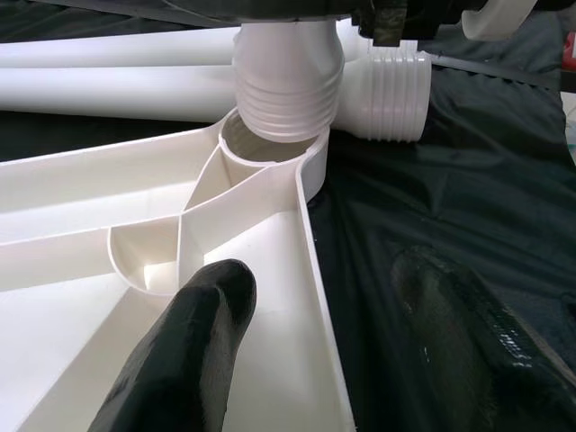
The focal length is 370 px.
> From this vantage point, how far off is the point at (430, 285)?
It's about 3.1 inches away.
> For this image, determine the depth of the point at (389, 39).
It's about 4.4 inches away.
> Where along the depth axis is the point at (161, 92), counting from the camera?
Looks like 8.7 inches.
